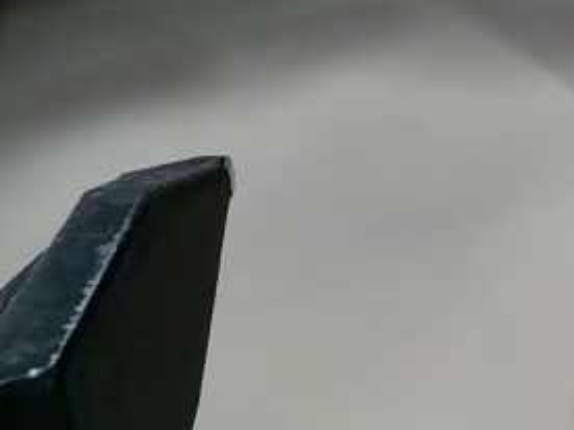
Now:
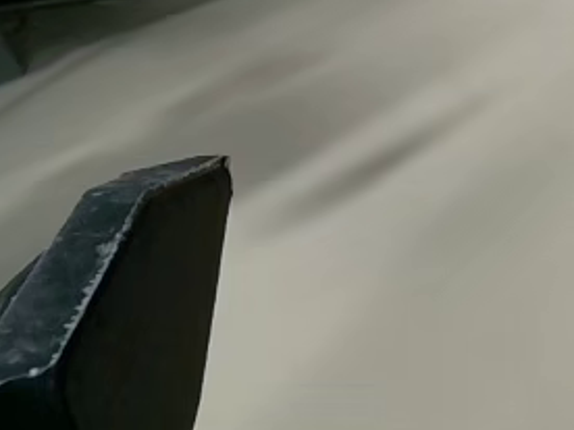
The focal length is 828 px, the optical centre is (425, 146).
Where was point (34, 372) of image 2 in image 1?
on the gripper
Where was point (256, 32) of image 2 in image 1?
[219, 57]
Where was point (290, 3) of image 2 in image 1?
[255, 31]
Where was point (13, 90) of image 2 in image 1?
out of view
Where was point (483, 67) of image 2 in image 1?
[435, 118]
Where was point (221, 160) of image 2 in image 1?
on the gripper
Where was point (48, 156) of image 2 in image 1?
out of view
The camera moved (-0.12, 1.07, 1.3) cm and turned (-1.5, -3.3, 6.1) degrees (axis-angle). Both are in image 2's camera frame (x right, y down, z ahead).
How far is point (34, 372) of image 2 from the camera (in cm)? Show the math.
Same point in image 1: it moves with the camera, so can't triangulate
Estimated depth ≈ 5.8 cm
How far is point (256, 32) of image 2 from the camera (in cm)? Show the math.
Same point in image 1: (219, 57)
Lens distortion: small
With the camera's turn undone = (219, 57) rotated by (1.5, 3.3, -6.1) degrees = (259, 56)
Shift in y = 56 - 32 = 24 px
Pixels from centre = 56 - 146 = -90 px
Depth = (focal length * move down - pixels from centre * move ahead) / shift = (828 * 1.07 - (-90) * 1.3) / 24 = (885.96 - (-117)) / 24 = 1002.96 / 24 = 41.8 cm
